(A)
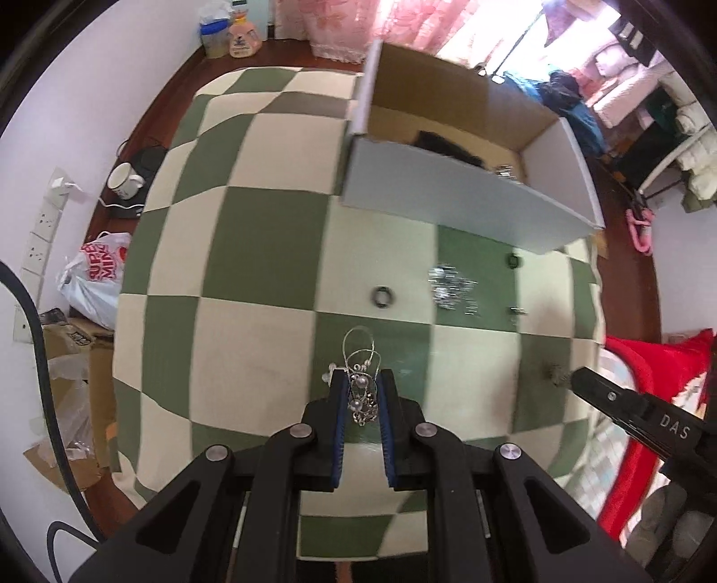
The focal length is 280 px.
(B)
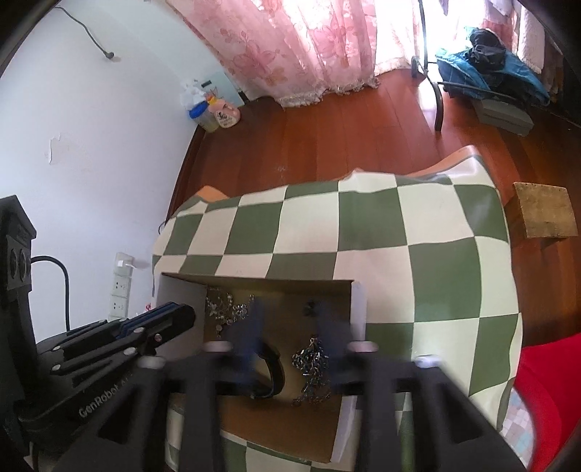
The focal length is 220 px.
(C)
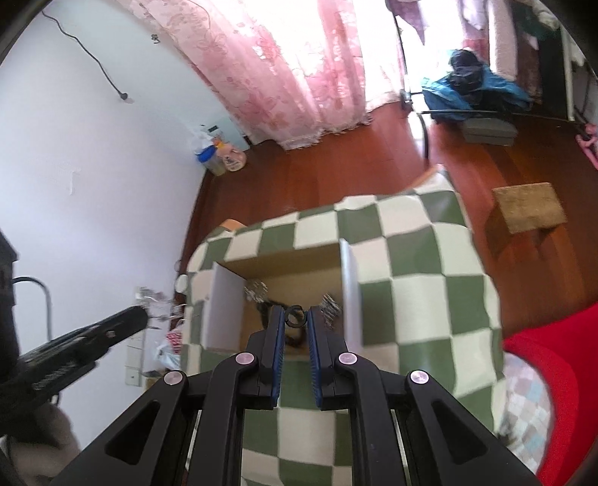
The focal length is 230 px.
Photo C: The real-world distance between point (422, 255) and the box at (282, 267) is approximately 19 centimeters.
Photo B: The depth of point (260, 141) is 99 centimeters.
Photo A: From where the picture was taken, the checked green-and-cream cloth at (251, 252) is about 16 centimeters away.
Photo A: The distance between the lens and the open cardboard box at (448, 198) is 15 centimeters.
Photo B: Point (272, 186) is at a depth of 88 centimeters.
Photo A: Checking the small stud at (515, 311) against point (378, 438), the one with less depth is point (378, 438).
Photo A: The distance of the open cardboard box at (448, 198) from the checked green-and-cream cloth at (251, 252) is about 13 centimeters.
